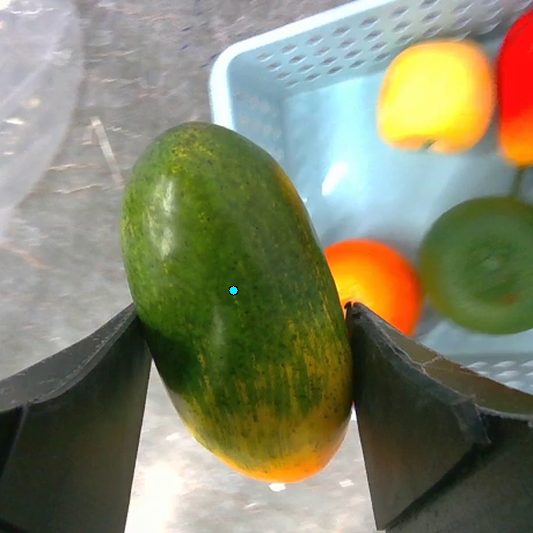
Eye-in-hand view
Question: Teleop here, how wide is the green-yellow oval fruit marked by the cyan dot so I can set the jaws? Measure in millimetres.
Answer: My estimate is 51 mm.

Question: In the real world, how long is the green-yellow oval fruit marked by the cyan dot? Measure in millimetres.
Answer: I'd say 100 mm.

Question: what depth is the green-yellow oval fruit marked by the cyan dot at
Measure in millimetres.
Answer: Estimated at 105 mm.

